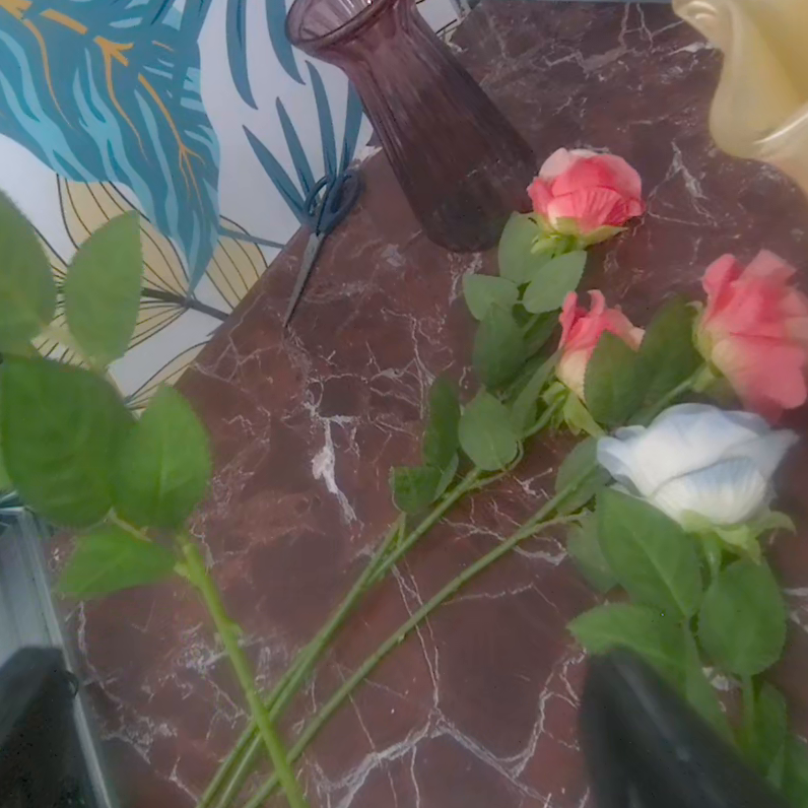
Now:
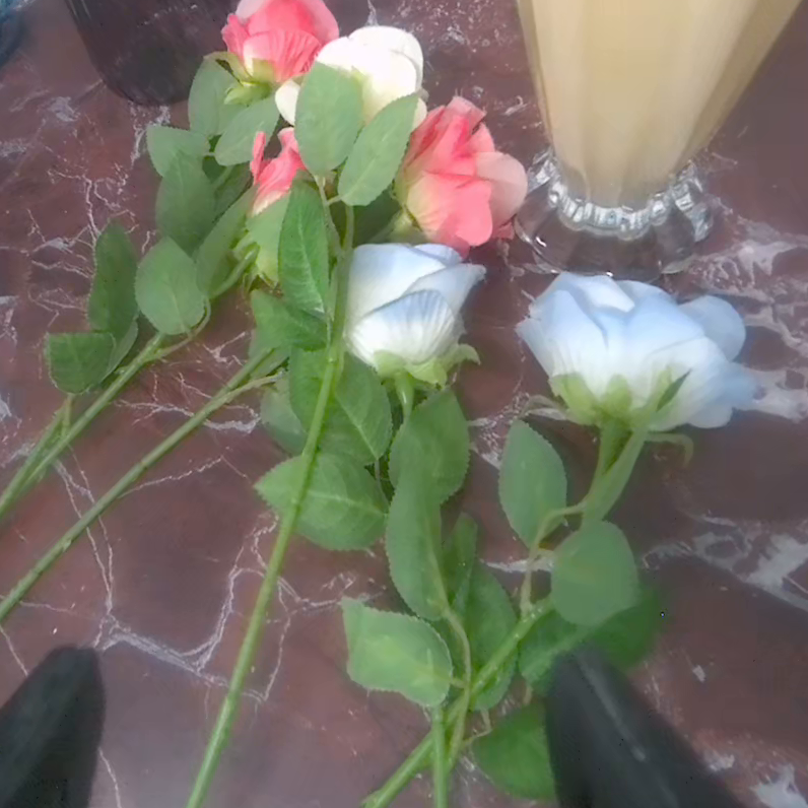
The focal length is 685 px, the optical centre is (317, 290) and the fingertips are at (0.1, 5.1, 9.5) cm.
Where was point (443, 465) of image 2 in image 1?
[757, 633]
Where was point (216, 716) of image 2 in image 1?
out of view
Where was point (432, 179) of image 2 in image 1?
[737, 340]
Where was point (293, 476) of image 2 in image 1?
[605, 621]
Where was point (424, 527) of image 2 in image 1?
[736, 693]
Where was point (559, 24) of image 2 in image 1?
out of view
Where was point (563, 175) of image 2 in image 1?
out of view
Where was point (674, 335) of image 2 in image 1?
out of view
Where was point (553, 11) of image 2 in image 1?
out of view
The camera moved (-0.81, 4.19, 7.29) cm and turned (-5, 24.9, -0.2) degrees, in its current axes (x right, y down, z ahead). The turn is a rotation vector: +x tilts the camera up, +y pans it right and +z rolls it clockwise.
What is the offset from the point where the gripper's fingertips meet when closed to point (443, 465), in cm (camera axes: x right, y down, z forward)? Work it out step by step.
In image 1: (757, 633)
Lens distortion: small, but non-square pixels can throw off triangulation
Depth ≈ 29.6 cm
Right of the camera ≈ 5.4 cm
Down from the camera ≈ 7.1 cm
From the fingertips = (right, down, depth) - fingertips = (5.4, 7.1, 29.6) - (0.1, 5.1, 9.5) = (5.3, 2.0, 20.1) cm
Between the fingers? no
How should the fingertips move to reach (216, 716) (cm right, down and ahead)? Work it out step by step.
In image 1: out of view, so can't triangulate
Depth ≈ 28.9 cm
Right of the camera ≈ -4.3 cm
Down from the camera ≈ 16.8 cm
From the fingertips = (right, down, depth) - fingertips = (-4.3, 16.8, 28.9) - (0.1, 5.1, 9.5) = (-4.4, 11.7, 19.4) cm
Between the fingers? no
